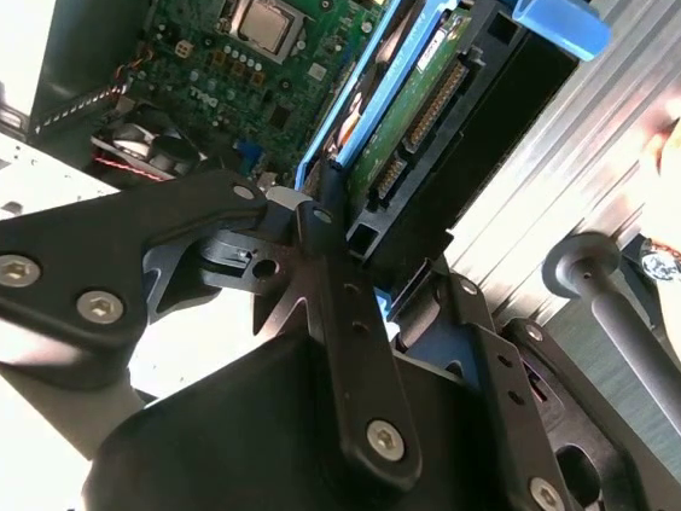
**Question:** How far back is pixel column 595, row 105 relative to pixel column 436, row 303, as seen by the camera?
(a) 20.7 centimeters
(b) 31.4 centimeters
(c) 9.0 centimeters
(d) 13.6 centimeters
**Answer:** b

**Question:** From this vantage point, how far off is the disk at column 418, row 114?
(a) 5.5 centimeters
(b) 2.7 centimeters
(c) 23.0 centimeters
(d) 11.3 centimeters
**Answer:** d

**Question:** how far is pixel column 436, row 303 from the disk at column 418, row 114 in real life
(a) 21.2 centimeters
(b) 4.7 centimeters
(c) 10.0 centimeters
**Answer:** b

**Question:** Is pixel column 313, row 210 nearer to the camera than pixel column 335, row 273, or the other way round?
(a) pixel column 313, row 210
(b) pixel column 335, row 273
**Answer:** b

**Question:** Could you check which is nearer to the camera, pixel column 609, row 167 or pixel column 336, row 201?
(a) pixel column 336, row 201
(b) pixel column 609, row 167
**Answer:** a

